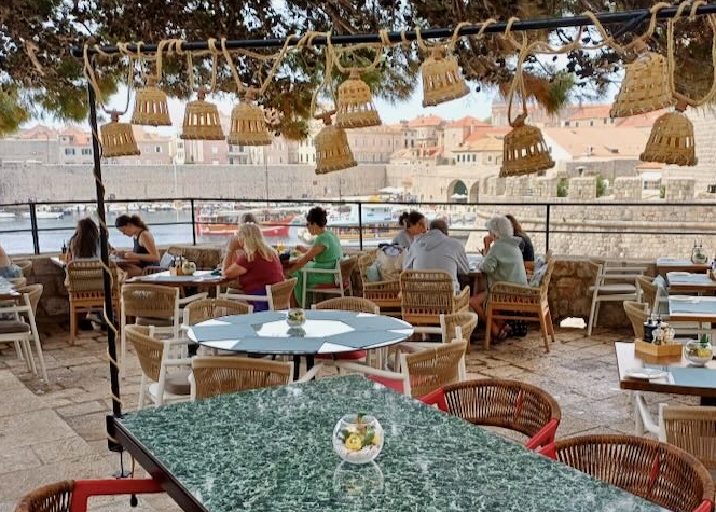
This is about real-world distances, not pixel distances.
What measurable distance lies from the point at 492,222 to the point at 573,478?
14.2 ft

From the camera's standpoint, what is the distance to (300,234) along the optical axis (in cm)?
1118

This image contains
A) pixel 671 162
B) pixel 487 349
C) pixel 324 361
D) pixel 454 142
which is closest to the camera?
pixel 671 162

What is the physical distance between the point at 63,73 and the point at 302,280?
2.57 m

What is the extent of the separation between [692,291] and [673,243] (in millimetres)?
17033

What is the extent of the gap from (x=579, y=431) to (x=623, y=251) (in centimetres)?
1790

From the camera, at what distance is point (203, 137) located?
2.59m

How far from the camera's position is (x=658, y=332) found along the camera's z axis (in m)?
3.03

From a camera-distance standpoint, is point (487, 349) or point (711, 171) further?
point (711, 171)

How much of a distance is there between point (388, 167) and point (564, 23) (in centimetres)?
3797

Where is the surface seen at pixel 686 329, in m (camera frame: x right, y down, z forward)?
(2.12, 0.47, 4.60)

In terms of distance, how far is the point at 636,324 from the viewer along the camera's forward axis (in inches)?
145

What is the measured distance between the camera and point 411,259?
5.66m

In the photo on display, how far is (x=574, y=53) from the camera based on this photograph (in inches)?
167

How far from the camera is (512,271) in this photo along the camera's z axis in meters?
5.71

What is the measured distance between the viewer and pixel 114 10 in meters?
5.61

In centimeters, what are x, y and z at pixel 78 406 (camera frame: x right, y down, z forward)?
(-168, 91, 458)

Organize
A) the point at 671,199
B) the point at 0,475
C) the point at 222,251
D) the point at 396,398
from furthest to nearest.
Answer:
the point at 671,199 → the point at 222,251 → the point at 0,475 → the point at 396,398

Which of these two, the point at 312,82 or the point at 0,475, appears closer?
the point at 0,475

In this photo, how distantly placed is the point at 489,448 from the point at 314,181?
26.1 meters

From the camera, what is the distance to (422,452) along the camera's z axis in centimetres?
178

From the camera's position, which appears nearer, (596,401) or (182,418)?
(182,418)

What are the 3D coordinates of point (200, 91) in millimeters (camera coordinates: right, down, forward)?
(-557, -585, 2701)
